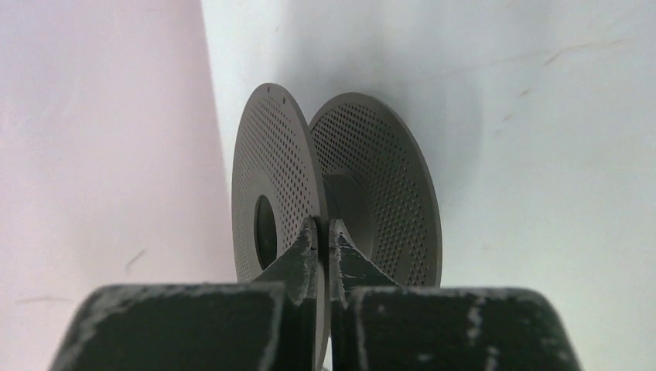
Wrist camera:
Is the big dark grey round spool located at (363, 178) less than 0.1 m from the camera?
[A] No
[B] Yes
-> A
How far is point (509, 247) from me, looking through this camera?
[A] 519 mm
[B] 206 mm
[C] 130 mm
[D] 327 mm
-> B
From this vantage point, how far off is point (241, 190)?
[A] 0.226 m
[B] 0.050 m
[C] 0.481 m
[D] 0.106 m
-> A
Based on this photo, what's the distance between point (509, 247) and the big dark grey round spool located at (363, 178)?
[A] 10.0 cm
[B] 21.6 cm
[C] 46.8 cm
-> A
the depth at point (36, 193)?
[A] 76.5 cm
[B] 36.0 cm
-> B
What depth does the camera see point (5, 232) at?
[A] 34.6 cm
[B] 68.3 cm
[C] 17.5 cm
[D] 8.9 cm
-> A
